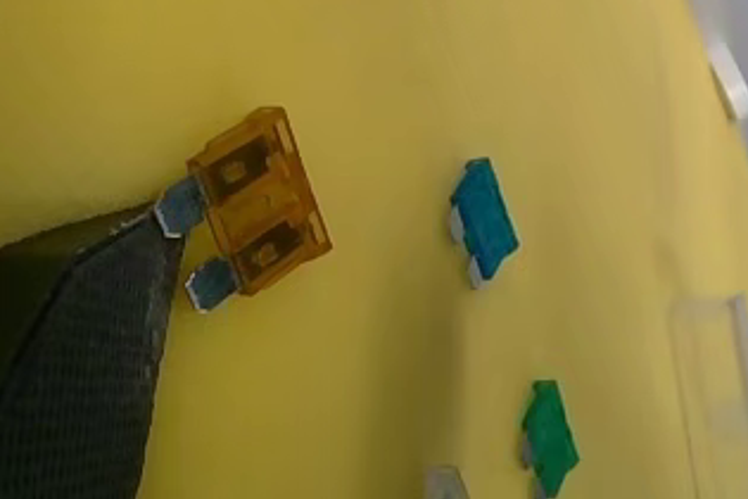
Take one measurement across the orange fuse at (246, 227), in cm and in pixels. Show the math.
Real size ≈ 1.7 cm
Endpoints: (212, 142), (270, 284)
Size in the image = √((270 − 212)² + (284 − 142)²) = 153 px
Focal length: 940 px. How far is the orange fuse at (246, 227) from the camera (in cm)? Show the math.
Distance from the camera = focal length × real size ÷ size in the image = 940 × 1.7 ÷ 153 = 10.4 cm
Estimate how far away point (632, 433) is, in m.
0.240
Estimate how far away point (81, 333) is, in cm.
6.7
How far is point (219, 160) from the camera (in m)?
0.100
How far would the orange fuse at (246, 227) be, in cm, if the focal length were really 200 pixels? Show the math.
Distance from the camera = focal length × real size ÷ size in the image = 200 × 1.7 ÷ 153 = 2.2 cm
